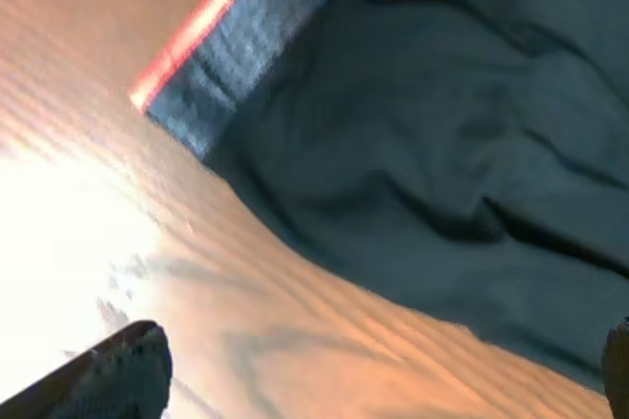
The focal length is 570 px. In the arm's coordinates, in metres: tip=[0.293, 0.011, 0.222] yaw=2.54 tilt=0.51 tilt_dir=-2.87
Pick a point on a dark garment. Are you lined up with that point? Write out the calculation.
Dark garment: at (564, 73)
Spot straight below the gripper: (245, 181)
Offset right in the picture ≈ 0.207 m
Offset up in the picture ≈ 0.067 m
Picture right, in the arm's axes = (cos(yaw), sin(yaw)) = (cos(2.54), sin(2.54)) = (-0.824, 0.566)
Picture up, in the arm's axes = (-sin(yaw), cos(yaw)) = (-0.566, -0.824)
Move = offset right * picture right + offset up * picture up = 0.207 * (-0.824, 0.566) + 0.067 * (-0.566, -0.824) = (-0.208, 0.062) m
New position = tip + move = (0.293, 0.011) + (-0.208, 0.062) = (0.085, 0.073) m
Distance to move = sqrt((-0.208)^2 + 0.062^2) = 0.217 m
Lined up (within 0.02 m)? 0.217 >= 0.02, so no
